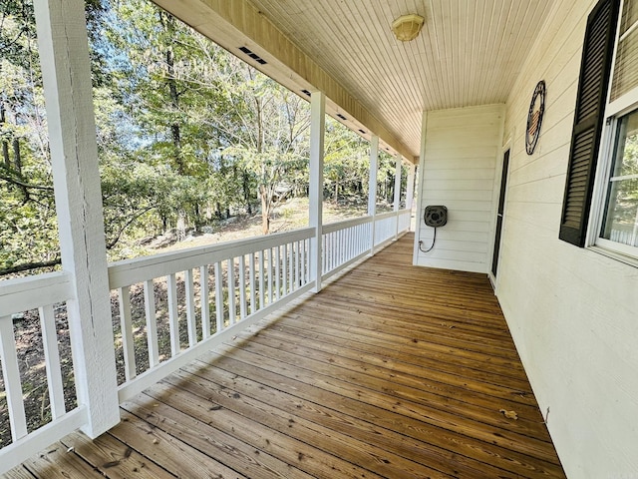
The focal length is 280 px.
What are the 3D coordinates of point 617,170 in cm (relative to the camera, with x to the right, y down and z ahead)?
(125, -29, 119)

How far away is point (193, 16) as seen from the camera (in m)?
1.89

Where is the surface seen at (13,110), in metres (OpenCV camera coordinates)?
(-3.44, -1.45, 3.18)

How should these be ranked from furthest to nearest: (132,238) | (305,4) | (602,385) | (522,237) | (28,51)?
(132,238) → (28,51) → (522,237) → (305,4) → (602,385)

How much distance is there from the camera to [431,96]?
412cm

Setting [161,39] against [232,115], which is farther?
[232,115]

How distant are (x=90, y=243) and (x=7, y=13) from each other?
3.28m

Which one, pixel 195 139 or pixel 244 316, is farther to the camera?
pixel 195 139

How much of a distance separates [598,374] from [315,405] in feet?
4.44

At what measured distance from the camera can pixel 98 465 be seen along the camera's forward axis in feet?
4.29

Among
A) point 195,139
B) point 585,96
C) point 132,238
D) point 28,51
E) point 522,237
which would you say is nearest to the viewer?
point 585,96

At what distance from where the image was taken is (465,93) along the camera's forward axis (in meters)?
3.98

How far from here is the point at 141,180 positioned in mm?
5305

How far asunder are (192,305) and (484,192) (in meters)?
4.56

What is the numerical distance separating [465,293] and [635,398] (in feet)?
10.1

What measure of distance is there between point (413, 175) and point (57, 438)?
437 inches

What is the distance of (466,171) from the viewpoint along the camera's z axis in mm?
4668

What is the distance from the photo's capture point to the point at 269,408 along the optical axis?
1.69 meters

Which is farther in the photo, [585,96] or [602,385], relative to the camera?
[585,96]

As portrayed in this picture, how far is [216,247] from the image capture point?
2221 mm

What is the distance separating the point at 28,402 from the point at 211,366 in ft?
6.41

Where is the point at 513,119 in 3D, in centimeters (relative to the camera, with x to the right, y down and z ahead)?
(242, -149, 352)

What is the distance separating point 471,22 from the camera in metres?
2.30
